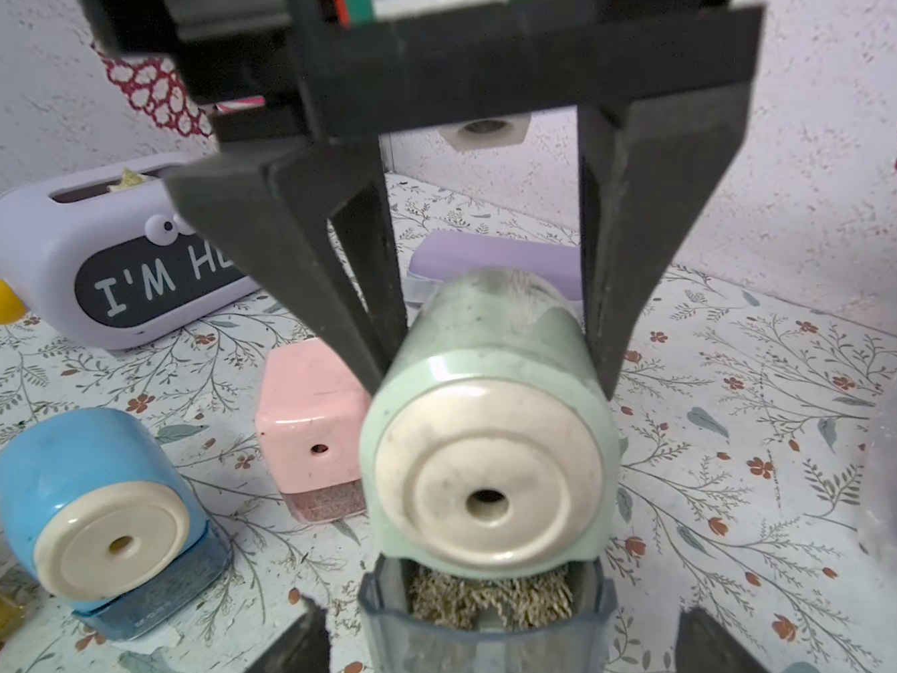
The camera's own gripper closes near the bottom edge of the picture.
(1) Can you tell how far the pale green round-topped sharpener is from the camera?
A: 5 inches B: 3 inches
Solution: B
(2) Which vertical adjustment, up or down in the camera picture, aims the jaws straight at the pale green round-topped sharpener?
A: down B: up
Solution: B
